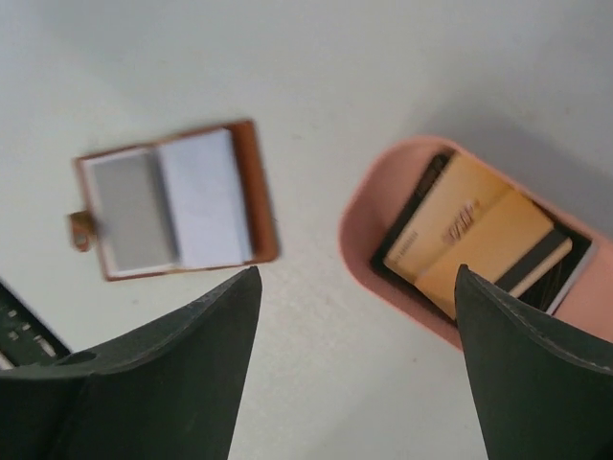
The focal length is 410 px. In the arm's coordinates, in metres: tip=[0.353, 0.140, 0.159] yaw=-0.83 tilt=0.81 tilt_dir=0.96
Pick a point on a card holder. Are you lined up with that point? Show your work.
Card holder: pixel (84, 224)
Going straight down, the gripper lands at: (397, 237)
Offset right in the image ~ -0.248 m
Offset up in the image ~ 0.001 m
Image right, in the arm's axes = (cos(yaw), sin(yaw)) = (cos(-0.83), sin(-0.83)) = (0.675, -0.738)
Image up, in the arm's axes = (-sin(yaw), cos(yaw)) = (0.738, 0.675)
Move = offset right * image right + offset up * image up = -0.248 * (0.675, -0.738) + 0.001 * (0.738, 0.675) = (-0.167, 0.184) m
New position = tip + move = (0.353, 0.140) + (-0.167, 0.184) = (0.186, 0.324) m
Distance to move = sqrt((-0.167)**2 + 0.184**2) = 0.248 m
Lined up (within 0.02 m)? 0.248 >= 0.02, so no
